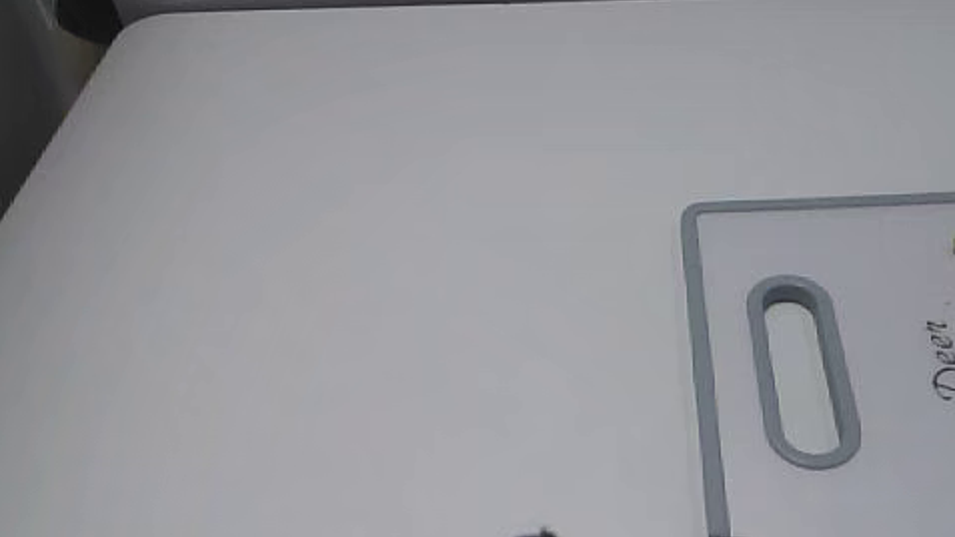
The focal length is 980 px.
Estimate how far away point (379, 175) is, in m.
0.56
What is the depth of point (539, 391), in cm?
44.6
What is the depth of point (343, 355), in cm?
46.7
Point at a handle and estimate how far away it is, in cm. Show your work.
Pixel: (773, 291)
Edge pixels: (757, 381), (845, 363)
Apparent size = √((845 − 757)² + (381 − 363)²) = 90 px
Real size ≈ 4.0 cm
Distance = focal length × real size ÷ apparent size = 980 × 4.0 ÷ 90 = 43.6 cm
